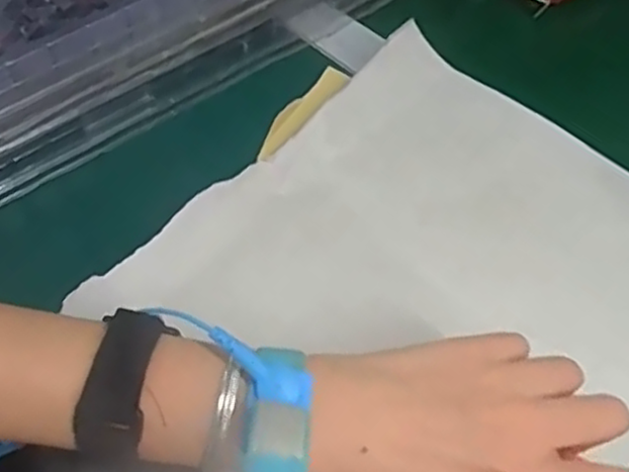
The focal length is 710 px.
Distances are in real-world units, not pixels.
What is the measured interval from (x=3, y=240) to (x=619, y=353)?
349 millimetres

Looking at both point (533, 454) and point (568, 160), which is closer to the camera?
point (533, 454)

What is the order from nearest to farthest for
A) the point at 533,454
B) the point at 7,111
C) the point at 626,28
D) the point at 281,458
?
the point at 281,458, the point at 533,454, the point at 7,111, the point at 626,28

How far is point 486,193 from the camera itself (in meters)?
0.439

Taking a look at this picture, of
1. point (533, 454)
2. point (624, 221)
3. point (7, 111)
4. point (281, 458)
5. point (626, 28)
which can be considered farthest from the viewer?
point (626, 28)

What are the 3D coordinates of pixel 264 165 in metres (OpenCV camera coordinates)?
(-0.032, -0.044, 0.427)

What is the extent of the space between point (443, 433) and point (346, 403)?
0.036 m

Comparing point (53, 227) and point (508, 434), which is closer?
point (508, 434)

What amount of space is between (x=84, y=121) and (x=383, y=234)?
7.50 inches

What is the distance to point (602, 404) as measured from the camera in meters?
0.307

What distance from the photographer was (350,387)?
283 mm

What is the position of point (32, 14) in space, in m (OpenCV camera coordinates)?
(-0.174, -0.137, 0.404)

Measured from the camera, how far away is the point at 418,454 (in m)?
0.279

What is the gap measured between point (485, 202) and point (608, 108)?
0.713 ft

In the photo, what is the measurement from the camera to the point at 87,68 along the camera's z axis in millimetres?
388

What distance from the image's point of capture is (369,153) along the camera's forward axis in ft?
1.453

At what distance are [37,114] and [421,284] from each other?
236 millimetres

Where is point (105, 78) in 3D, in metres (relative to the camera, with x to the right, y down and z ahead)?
(-0.125, -0.095, 0.402)

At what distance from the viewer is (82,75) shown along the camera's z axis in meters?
0.389

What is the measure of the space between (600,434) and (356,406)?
93 mm

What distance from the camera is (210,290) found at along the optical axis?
0.389 meters

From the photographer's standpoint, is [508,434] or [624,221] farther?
[624,221]

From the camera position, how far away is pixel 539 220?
431 millimetres
